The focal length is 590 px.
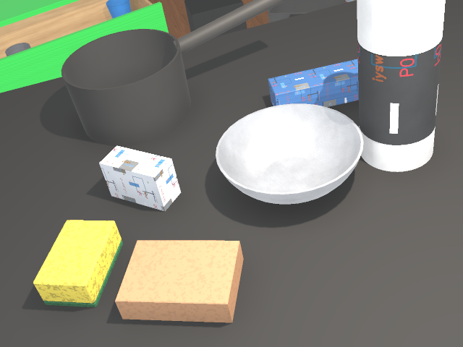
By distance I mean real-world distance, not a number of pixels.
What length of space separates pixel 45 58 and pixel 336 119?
1044mm

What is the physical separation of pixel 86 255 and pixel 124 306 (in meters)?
0.076

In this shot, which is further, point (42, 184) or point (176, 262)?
point (42, 184)

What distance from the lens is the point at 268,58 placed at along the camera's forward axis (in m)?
0.957

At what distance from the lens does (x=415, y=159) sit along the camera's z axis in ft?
2.266

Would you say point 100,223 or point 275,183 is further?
point 275,183

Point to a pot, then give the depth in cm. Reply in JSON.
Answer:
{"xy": [134, 62], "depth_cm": 92.7}

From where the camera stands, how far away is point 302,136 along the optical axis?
75.5 cm

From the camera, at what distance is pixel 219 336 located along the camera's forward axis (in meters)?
0.561

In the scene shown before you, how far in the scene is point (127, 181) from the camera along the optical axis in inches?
27.83

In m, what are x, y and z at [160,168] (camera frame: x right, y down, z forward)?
(-0.082, -0.006, 0.685)

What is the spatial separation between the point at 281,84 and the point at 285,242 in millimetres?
266

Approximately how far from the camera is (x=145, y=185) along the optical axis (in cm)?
69.4

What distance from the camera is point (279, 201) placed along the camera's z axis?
2.108 feet

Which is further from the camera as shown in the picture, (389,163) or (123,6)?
(123,6)

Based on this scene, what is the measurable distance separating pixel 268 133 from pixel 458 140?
23.4 centimetres

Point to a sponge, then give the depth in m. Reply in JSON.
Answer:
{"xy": [79, 263], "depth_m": 0.612}

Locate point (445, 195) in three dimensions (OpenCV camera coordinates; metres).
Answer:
(0.239, 0.025, 0.659)

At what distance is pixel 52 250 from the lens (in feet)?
2.077
